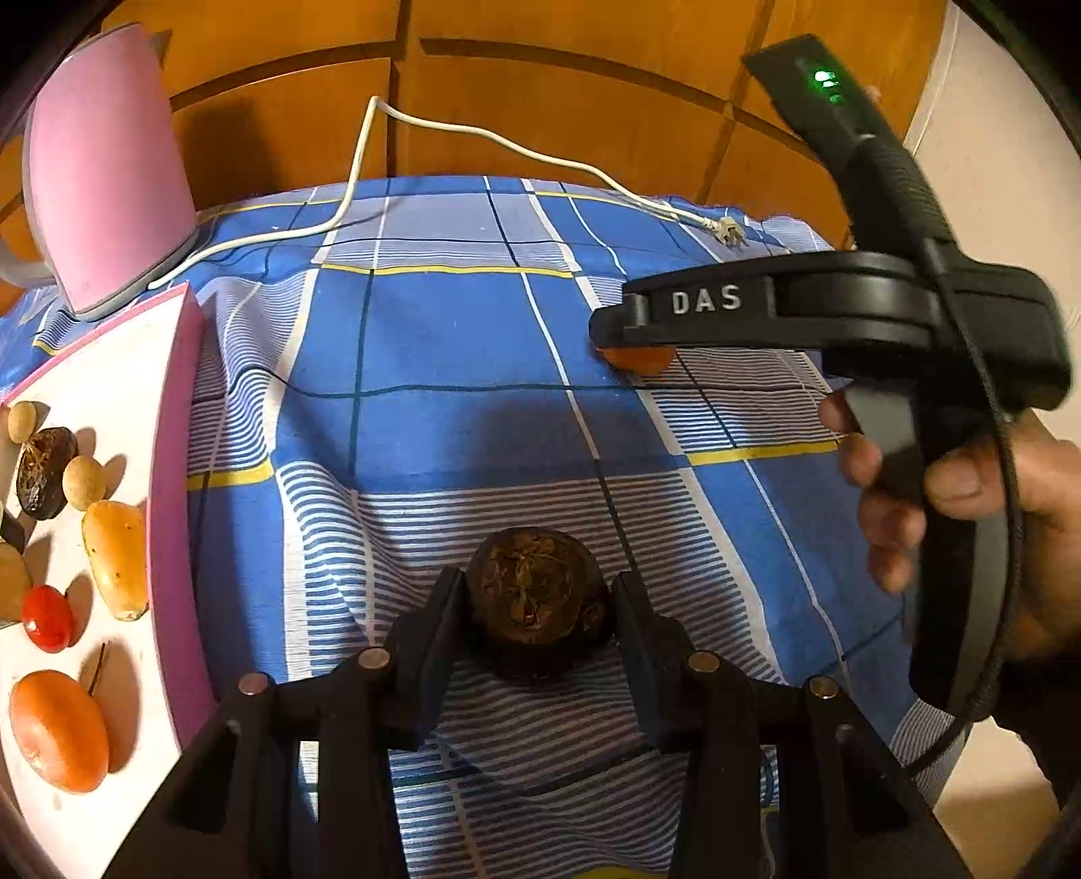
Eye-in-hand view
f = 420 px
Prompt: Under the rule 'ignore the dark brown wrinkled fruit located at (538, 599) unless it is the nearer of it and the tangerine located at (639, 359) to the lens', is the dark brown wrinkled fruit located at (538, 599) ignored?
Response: no

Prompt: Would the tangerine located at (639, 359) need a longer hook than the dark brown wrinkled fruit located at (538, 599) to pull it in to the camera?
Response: yes

